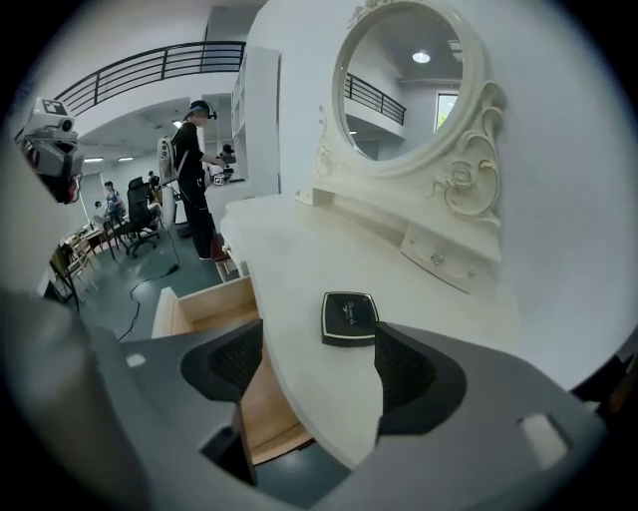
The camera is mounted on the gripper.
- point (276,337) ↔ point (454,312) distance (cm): 26.8
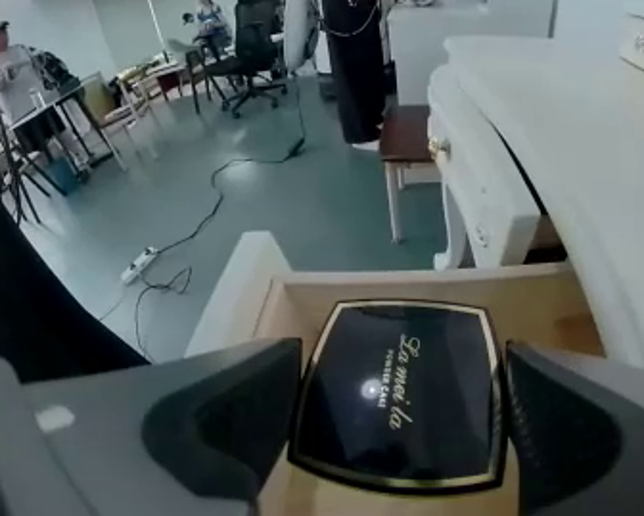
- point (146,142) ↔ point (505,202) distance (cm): 327.6
